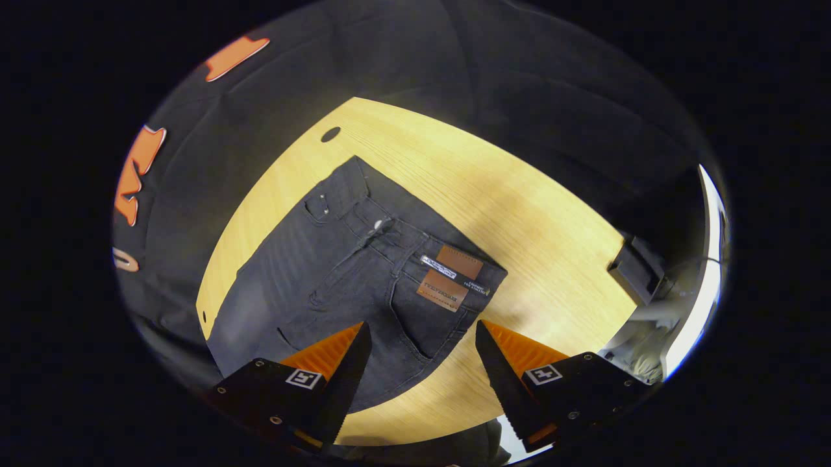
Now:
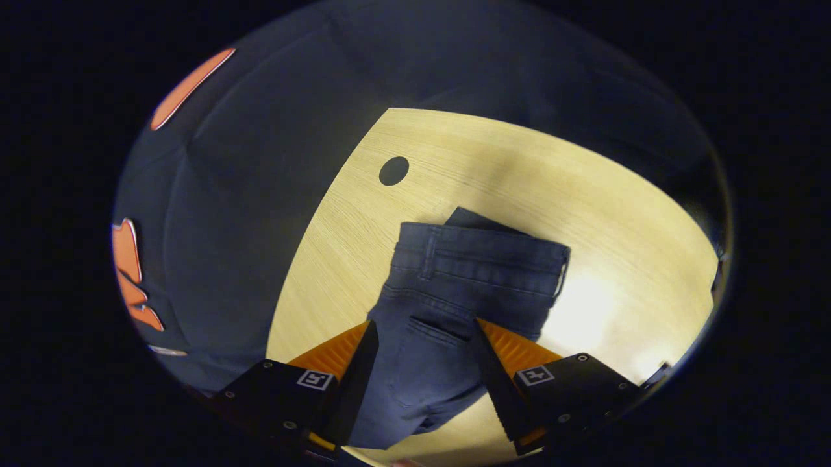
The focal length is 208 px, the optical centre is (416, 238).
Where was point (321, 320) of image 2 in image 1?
[249, 227]
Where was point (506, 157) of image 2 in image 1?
[390, 129]
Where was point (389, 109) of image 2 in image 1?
[354, 97]
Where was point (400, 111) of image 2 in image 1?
[359, 99]
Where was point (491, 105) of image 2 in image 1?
[443, 106]
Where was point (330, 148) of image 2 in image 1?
[303, 116]
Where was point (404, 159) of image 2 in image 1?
[339, 128]
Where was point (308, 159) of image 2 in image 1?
[286, 121]
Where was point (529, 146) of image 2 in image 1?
[410, 123]
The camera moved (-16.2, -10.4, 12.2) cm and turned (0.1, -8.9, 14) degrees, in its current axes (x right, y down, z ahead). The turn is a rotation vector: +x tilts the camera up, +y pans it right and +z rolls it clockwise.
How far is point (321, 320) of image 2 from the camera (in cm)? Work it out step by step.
In image 1: (249, 227)
Lens distortion: too large to triangulate
Depth by eye ≈ 31.2 cm
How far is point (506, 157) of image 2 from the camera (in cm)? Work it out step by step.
In image 1: (390, 129)
Lens distortion: too large to triangulate
Depth by eye ≈ 22.4 cm
